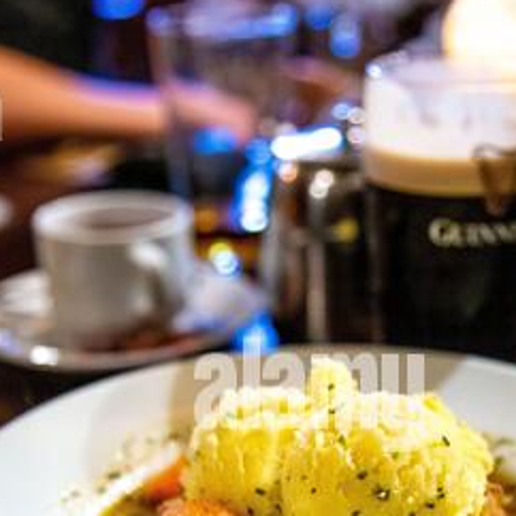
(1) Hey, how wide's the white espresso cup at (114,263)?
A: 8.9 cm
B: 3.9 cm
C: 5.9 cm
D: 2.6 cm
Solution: A
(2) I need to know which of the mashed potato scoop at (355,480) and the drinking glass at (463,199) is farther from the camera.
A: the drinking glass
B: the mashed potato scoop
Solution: A
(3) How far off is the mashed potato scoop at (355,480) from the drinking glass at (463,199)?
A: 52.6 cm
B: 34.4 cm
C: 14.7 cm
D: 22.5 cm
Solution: D
